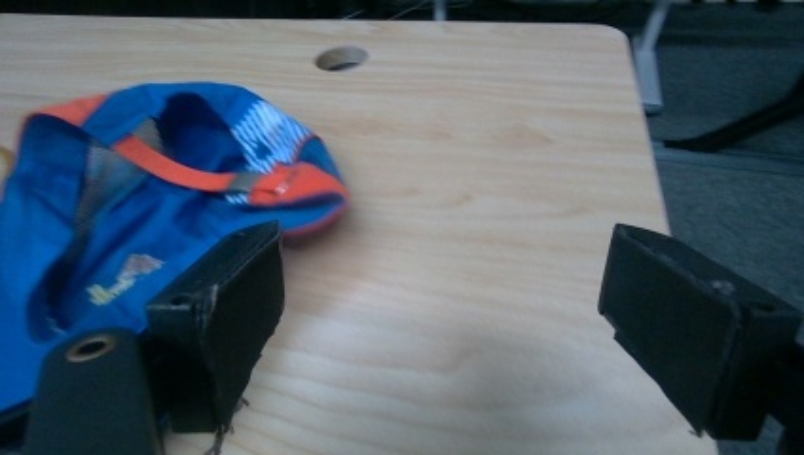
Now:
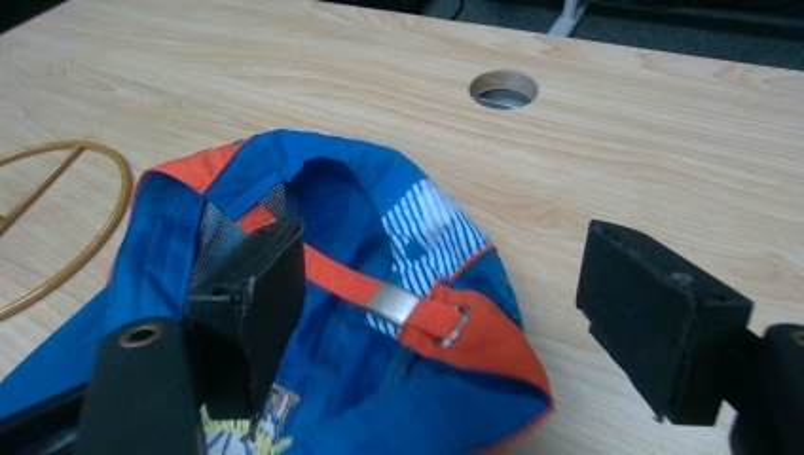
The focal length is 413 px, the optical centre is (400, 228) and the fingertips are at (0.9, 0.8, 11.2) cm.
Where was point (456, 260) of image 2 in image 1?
[291, 149]
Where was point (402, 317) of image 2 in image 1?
[251, 187]
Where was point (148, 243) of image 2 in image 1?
[36, 175]
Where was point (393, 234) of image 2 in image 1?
[242, 140]
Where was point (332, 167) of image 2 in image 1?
[192, 104]
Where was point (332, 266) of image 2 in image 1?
[199, 173]
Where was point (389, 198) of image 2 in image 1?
[237, 116]
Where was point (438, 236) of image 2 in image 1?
[276, 134]
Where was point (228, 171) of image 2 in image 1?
[102, 111]
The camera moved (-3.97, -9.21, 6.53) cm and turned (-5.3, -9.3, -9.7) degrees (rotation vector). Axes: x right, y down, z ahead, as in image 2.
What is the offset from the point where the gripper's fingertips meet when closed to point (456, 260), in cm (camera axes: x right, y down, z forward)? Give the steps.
In image 1: (291, 149)
Lens distortion: small
Corrected for the turn = (291, 149) rotated by (5.3, 9.3, 9.7) degrees = (376, 100)
Parallax in y = 100 - 260 = -160 px
Pixels from centre = 100 - 228 = -128 px
Depth = (focal length · move down - pixels from centre · move ahead) / parallax = (413 · (-9.21) - (-128) · 6.53) / (-160) = (-3803.73 - (-835.84)) / (-160) = -2967.89 / (-160) = 18.5 cm
Right of the camera = (x - centre x) · depth / focal length = (456 - 400) · 18.5 / 413 = 2.5 cm
Down from the camera = (y - centre y) · depth / focal length = (260 - 228) · 18.5 / 413 = 1.4 cm
Offset = (right, down, depth) - fingertips = (2.5, 1.4, 18.5) - (0.9, 0.8, 11.2) = (1.6, 0.6, 7.3) cm
If I closed now, would that point be between the fingertips? no
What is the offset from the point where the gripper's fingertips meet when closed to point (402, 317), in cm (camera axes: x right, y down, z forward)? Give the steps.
In image 1: (251, 187)
Lens distortion: small
Corrected for the turn = (251, 187) rotated by (5.3, 9.3, 9.7) degrees = (333, 132)
Parallax in y = 132 - 317 = -185 px
Pixels from centre = 132 - 228 = -96 px
Depth = (focal length · move down - pixels from centre · move ahead) / parallax = (413 · (-9.21) - (-96) · 6.53) / (-185) = (-3803.73 - (-626.88)) / (-185) = -3176.85 / (-185) = 17.2 cm
Right of the camera = (x - centre x) · depth / focal length = (402 - 400) · 17.2 / 413 = 0.1 cm
Down from the camera = (y - centre y) · depth / focal length = (317 - 228) · 17.2 / 413 = 3.7 cm
Offset = (right, down, depth) - fingertips = (0.1, 3.7, 17.2) - (0.9, 0.8, 11.2) = (-0.8, 2.9, 6.0) cm
If I closed now, would that point be between the fingertips? no
